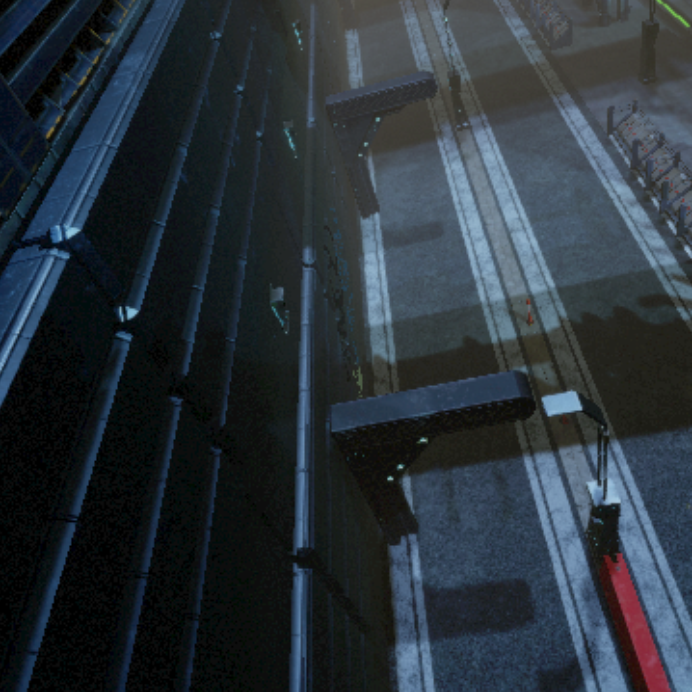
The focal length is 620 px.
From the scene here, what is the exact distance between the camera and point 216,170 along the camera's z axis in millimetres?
8244

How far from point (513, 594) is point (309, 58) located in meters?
16.4

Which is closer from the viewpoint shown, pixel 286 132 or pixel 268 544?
pixel 268 544

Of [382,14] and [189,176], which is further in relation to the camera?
[382,14]

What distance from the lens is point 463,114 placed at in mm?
24126

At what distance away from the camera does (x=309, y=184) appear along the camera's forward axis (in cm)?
1469

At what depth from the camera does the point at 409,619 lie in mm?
14017

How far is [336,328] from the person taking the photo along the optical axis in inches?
544

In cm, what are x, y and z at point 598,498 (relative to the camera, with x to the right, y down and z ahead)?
(465, 270, 1187)

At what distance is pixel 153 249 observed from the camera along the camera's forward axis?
5863 millimetres

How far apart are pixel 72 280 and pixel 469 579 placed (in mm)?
11998

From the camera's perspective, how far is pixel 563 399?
9.69 metres

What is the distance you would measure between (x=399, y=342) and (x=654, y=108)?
13957 millimetres

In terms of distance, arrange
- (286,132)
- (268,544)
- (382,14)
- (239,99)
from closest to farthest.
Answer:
(268,544)
(239,99)
(286,132)
(382,14)

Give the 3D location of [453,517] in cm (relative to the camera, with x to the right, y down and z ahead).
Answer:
(250, 383, 1505)

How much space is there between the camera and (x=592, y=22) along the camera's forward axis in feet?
90.4

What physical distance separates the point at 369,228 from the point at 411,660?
13783mm

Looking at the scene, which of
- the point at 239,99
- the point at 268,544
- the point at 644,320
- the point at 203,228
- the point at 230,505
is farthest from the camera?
the point at 644,320

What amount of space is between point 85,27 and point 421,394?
25.6 ft

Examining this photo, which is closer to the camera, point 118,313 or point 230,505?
point 118,313

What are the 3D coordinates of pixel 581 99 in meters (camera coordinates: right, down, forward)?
(9.64, -10.16, 23.89)

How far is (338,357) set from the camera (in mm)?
13634

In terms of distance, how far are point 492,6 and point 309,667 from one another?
3337cm
